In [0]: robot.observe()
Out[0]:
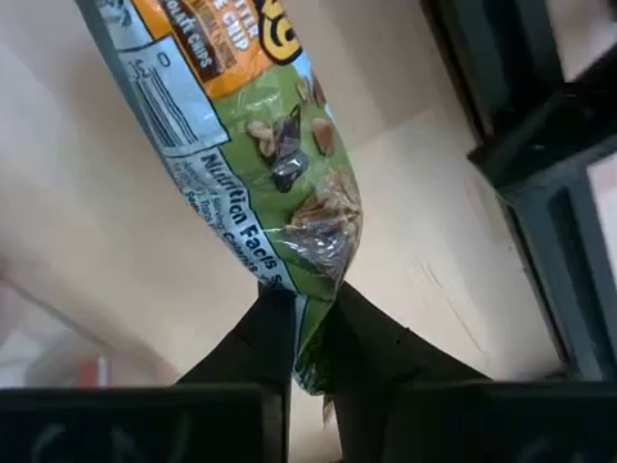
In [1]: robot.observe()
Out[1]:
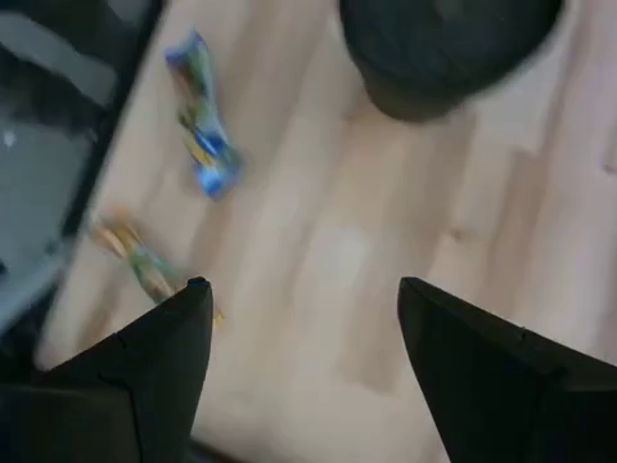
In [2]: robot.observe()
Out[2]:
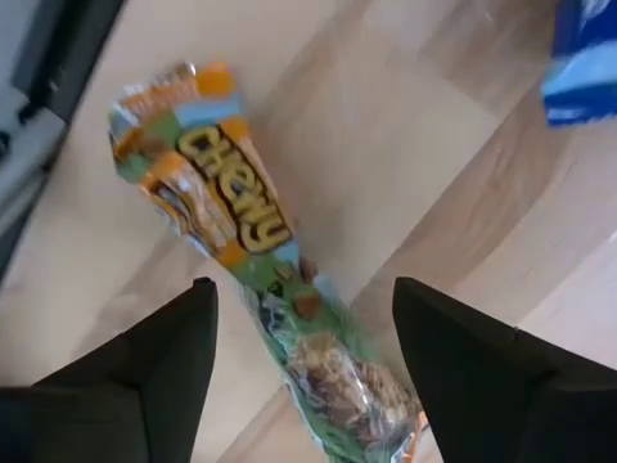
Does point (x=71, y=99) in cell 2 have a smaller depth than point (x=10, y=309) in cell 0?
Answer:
yes
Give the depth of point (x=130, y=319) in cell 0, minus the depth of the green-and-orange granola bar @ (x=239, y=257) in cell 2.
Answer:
4.3 centimetres
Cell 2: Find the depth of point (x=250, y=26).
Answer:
10.2 centimetres
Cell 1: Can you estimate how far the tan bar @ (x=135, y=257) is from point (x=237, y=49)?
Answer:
18.9 centimetres
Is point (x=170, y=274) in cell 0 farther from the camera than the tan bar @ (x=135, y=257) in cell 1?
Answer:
no
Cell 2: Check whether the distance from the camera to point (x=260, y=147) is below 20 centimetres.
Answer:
yes
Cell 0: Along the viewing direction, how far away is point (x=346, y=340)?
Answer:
8.0 centimetres
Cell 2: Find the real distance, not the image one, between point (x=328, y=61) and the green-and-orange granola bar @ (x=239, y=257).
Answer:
5.4 centimetres
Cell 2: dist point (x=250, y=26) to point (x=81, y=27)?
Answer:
4.5 centimetres
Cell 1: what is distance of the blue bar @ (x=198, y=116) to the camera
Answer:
31.3 centimetres
